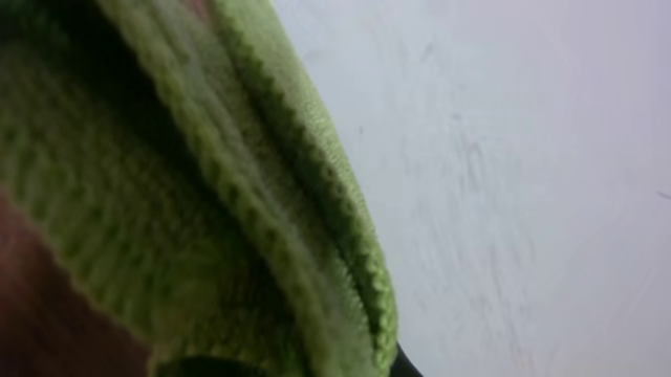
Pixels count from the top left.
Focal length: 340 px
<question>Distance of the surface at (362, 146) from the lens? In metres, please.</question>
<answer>0.352 metres</answer>
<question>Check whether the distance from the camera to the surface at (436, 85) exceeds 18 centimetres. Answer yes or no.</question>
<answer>yes</answer>
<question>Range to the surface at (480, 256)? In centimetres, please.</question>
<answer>38.1 centimetres</answer>
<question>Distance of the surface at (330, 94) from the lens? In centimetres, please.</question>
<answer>33.4 centimetres</answer>
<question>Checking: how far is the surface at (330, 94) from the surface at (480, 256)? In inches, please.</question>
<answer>9.5 inches</answer>
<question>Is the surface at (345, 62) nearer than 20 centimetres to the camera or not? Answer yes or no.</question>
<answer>no</answer>
